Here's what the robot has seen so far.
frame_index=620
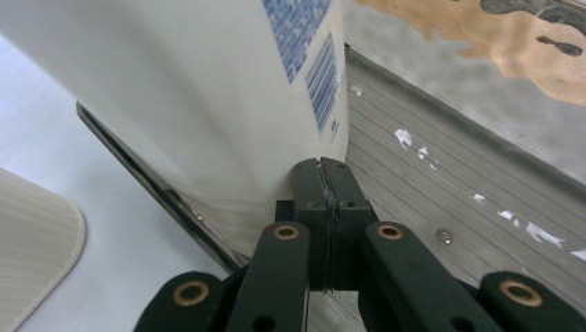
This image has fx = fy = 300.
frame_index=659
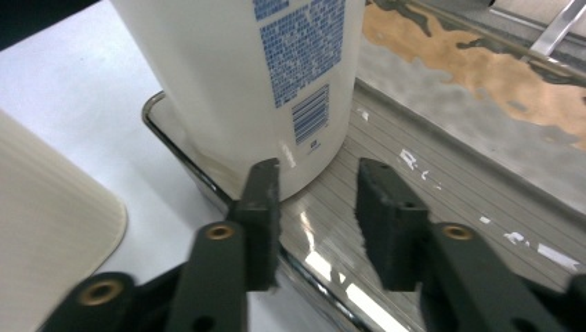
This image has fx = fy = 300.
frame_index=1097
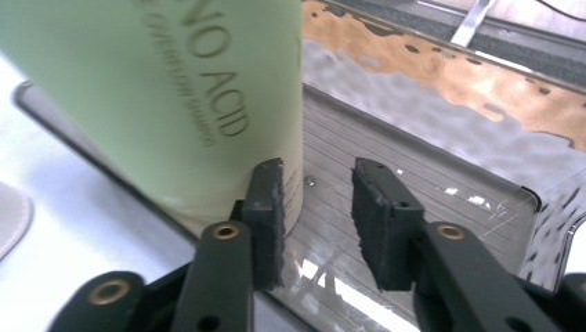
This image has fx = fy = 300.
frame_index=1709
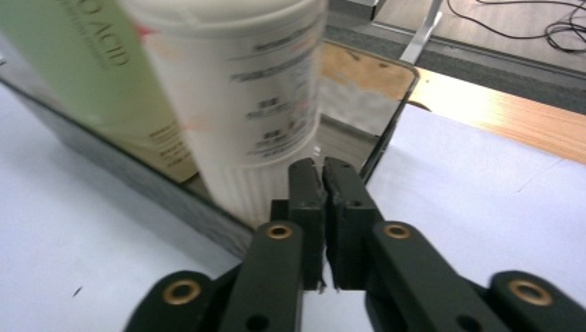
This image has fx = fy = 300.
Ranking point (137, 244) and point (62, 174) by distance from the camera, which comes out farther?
point (62, 174)
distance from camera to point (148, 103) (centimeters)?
17.0
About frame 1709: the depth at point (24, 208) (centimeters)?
23.0
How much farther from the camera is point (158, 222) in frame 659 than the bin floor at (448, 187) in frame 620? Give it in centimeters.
3.0
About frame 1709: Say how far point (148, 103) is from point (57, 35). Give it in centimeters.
5.1
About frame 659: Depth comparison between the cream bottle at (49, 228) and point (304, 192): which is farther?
point (304, 192)
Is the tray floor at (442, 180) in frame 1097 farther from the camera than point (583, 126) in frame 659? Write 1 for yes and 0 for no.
1
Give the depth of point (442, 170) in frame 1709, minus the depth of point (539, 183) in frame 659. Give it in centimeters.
5.7
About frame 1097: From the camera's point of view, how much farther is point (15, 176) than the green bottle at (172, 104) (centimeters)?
14.7
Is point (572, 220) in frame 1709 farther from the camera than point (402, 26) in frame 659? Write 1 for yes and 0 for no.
1
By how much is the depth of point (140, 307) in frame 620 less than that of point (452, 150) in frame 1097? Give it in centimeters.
6.2
